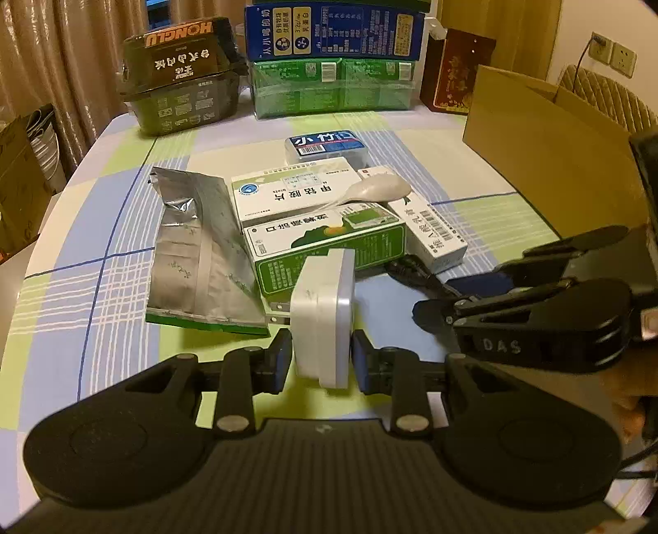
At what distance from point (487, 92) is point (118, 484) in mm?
467

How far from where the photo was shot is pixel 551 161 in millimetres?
258

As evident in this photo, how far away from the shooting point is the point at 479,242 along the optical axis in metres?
0.266

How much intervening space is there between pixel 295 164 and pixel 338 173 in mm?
45

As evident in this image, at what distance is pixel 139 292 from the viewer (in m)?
0.219

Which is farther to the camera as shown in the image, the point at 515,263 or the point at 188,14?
the point at 188,14

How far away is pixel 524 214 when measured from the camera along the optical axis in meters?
0.299

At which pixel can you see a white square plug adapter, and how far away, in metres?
[324,316], 0.135 metres

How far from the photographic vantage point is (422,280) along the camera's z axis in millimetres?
214

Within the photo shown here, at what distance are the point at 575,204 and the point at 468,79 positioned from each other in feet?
1.038

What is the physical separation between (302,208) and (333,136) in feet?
0.418

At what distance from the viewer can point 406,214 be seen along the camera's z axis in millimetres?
247

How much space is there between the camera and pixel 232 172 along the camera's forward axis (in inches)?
13.09

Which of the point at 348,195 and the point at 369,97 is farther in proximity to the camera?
the point at 369,97

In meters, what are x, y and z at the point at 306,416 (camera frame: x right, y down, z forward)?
(-0.010, 0.091, 0.163)

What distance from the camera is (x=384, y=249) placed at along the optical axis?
0.224 metres

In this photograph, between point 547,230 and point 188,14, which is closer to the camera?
point 547,230

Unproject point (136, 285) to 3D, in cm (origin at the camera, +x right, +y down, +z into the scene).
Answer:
(-15.6, 2.1, 22.3)
